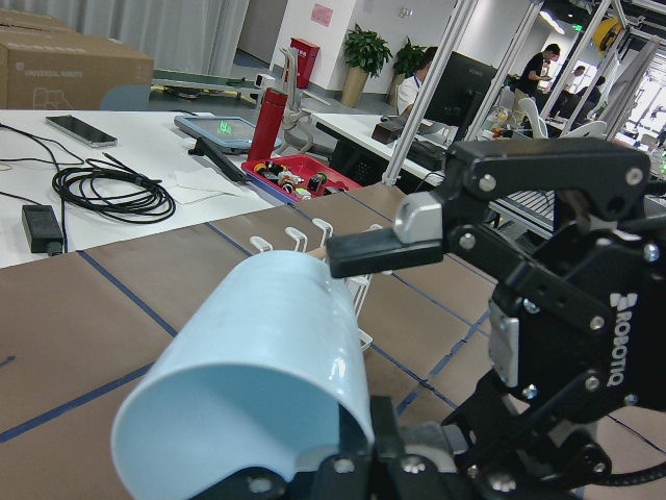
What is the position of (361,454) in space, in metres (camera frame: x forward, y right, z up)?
(0.121, 0.006, -0.052)

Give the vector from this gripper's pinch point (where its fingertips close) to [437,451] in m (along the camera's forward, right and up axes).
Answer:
(0.030, 0.028, -0.022)

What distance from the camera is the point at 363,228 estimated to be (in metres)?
1.104

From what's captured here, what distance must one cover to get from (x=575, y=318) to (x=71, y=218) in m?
0.909

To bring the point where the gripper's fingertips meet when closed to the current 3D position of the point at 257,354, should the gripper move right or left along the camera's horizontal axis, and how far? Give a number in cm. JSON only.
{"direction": "left", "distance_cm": 3.2}

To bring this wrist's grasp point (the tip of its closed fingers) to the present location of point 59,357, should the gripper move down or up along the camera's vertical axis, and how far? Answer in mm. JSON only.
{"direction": "down", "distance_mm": 60}

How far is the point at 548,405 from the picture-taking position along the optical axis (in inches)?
7.64

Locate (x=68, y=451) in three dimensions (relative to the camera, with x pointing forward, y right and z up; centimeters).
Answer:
(44.2, -24.8, -18.6)

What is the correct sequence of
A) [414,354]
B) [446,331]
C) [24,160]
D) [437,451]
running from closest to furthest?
[437,451] → [414,354] → [446,331] → [24,160]

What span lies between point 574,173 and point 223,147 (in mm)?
1310

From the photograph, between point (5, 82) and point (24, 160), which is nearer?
point (24, 160)

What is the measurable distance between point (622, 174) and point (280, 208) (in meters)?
0.900

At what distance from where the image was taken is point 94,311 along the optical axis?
1.972ft

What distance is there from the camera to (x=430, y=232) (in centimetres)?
16.4

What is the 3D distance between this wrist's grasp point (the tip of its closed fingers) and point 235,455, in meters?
0.049

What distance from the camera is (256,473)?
0.106 m

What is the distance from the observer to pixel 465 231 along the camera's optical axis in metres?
0.163

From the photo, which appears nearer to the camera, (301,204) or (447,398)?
(447,398)

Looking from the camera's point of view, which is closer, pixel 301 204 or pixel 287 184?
pixel 301 204

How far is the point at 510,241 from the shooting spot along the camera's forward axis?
183 mm

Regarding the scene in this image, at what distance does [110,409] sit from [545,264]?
0.465 meters

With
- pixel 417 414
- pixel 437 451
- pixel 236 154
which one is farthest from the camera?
pixel 236 154

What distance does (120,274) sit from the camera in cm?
67.9

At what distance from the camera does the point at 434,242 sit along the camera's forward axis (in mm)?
165

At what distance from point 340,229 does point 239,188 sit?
0.339 meters

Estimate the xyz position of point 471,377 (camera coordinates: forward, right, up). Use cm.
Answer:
(76.0, 21.2, -20.2)

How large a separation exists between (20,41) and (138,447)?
2949 millimetres
